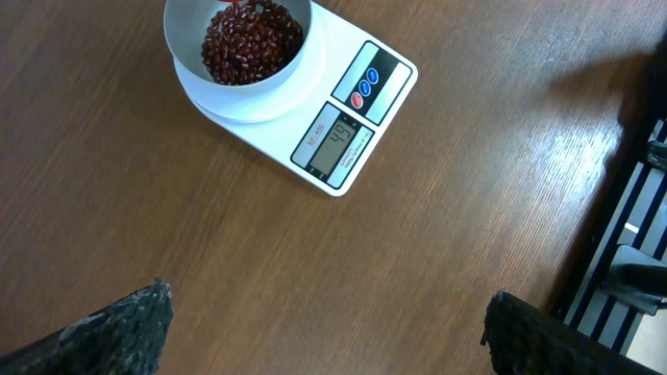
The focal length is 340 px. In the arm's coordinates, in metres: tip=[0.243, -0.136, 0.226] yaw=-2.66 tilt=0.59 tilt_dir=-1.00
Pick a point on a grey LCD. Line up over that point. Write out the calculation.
Grey LCD: pixel (334, 141)
Going straight down, the gripper lands at: (345, 254)
Error right in the picture ≈ -0.011 m
Error up in the picture ≈ 0.108 m
Picture right, in the arm's axes = (cos(yaw), sin(yaw)) = (cos(-2.66), sin(-2.66)) = (-0.886, -0.463)
Picture up, in the arm's axes = (-sin(yaw), cos(yaw)) = (0.463, -0.886)
Move = error right × picture right + error up × picture up = -0.011 × (-0.886, -0.463) + 0.108 × (0.463, -0.886) = (0.060, -0.091) m
New position = tip + move = (0.243, -0.136) + (0.060, -0.091) = (0.303, -0.227) m
Distance to move = √(0.060² + (-0.091)²) = 0.109 m
Lined up already (within 0.02 m)? 0.109 ≥ 0.02, so no
